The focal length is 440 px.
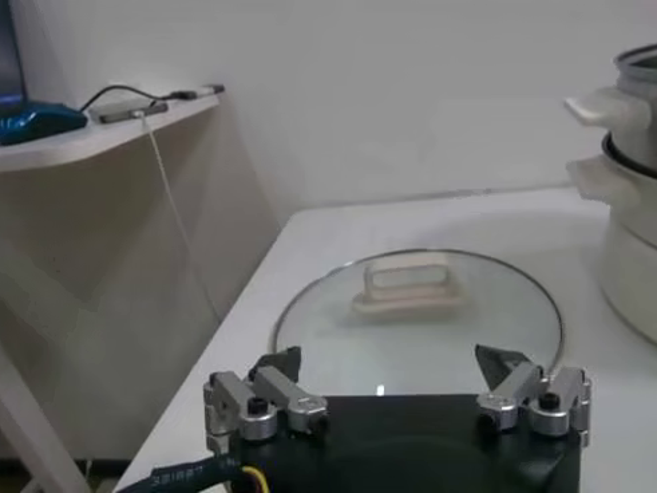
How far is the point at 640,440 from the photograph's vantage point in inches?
10.83

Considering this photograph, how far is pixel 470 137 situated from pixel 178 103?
0.435 meters

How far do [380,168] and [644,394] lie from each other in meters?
0.508

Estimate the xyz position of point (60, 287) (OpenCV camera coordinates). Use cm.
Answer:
(-56.8, 8.7, 98.3)

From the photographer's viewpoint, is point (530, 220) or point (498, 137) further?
point (498, 137)

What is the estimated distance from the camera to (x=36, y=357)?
3.610 ft

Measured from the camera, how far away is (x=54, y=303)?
101.0 centimetres

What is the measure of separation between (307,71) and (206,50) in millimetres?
163

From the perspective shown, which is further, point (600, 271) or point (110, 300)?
point (110, 300)

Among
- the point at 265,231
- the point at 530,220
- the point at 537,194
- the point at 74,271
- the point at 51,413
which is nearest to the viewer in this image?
the point at 530,220

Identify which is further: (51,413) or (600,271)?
(51,413)

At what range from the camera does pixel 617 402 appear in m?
0.303

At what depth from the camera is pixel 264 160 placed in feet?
2.505

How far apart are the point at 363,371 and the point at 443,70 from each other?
0.473 metres

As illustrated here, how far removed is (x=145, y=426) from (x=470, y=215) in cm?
97.7

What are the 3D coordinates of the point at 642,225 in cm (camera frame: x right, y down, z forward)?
(24.6, -1.6, 32.1)

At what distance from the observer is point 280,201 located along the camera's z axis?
790 millimetres

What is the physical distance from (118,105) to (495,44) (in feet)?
1.717

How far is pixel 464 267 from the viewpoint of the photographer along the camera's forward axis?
507 mm

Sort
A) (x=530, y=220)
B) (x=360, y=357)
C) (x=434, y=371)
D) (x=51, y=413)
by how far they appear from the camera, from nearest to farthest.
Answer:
(x=434, y=371)
(x=360, y=357)
(x=530, y=220)
(x=51, y=413)

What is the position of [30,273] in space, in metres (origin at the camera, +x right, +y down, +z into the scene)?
(-0.631, 0.059, 0.985)

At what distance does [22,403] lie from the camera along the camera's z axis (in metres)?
0.996

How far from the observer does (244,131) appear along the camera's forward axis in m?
0.751
